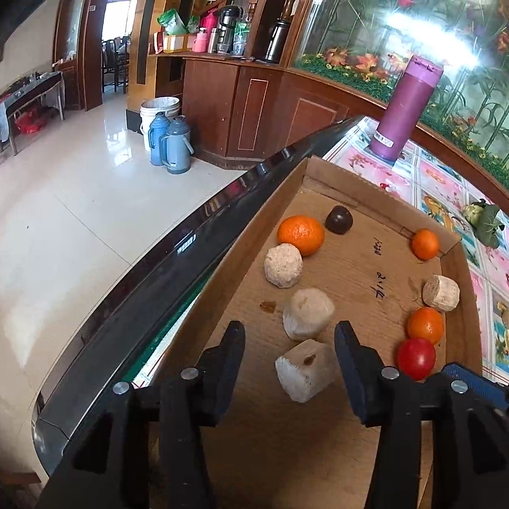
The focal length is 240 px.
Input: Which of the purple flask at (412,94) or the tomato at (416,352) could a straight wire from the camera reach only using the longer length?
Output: the purple flask
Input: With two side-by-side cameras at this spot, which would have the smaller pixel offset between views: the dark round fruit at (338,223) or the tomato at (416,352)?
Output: the dark round fruit
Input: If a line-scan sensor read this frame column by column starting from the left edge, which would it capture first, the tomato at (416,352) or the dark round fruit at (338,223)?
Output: the dark round fruit
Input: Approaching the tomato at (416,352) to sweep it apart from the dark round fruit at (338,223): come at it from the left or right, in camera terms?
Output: left
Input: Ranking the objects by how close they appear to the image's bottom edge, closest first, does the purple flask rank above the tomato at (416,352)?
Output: no
